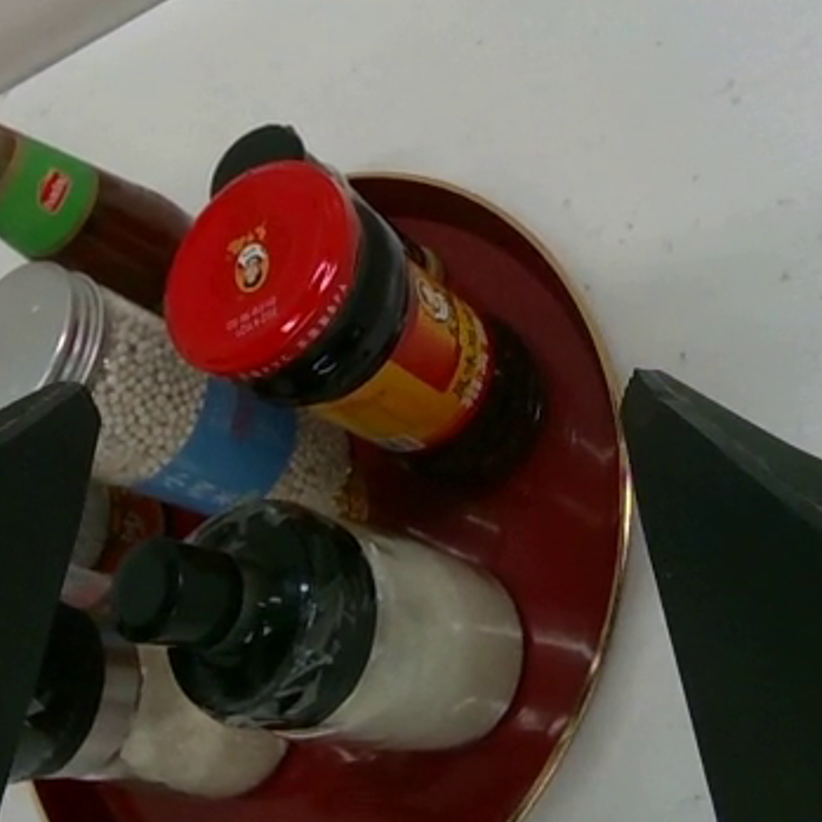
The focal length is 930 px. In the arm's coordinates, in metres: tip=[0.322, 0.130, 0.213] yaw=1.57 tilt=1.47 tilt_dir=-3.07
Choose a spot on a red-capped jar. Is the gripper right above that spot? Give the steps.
Red-capped jar: at (297, 297)
Going straight down, the gripper lands at: (724, 620)
Offset right in the image ≈ -0.055 m
Offset up in the image ≈ 0.063 m
Image right, in the arm's axes = (cos(yaw), sin(yaw)) = (cos(1.57), sin(1.57)) = (0.001, 1.000)
Image up, in the arm's axes = (-sin(yaw), cos(yaw)) = (-1.000, 0.001)
Move = offset right × image right + offset up × image up = -0.055 × (0.001, 1.000) + 0.063 × (-1.000, 0.001) = (-0.063, -0.055) m
Target = tip + move = (0.322, 0.130) + (-0.063, -0.055) = (0.259, 0.075) m
Distance to move = √((-0.063)² + (-0.055)²) = 0.084 m
Lined up (within 0.02 m)? 0.084 ≥ 0.02, so no
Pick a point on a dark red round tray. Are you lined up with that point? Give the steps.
Dark red round tray: at (549, 528)
Going straight down, the gripper lands at: (724, 620)
Offset right in the image ≈ -0.052 m
Offset up in the image ≈ 0.037 m
Image right, in the arm's axes = (cos(yaw), sin(yaw)) = (cos(1.57), sin(1.57)) = (0.001, 1.000)
Image up, in the arm's axes = (-sin(yaw), cos(yaw)) = (-1.000, 0.001)
Move = offset right × image right + offset up × image up = -0.052 × (0.001, 1.000) + 0.037 × (-1.000, 0.001) = (-0.037, -0.052) m
Target = tip + move = (0.322, 0.130) + (-0.037, -0.052) = (0.285, 0.078) m
Distance to move = √((-0.037)² + (-0.052)²) = 0.064 m
Lined up (within 0.02 m)? 0.064 ≥ 0.02, so no
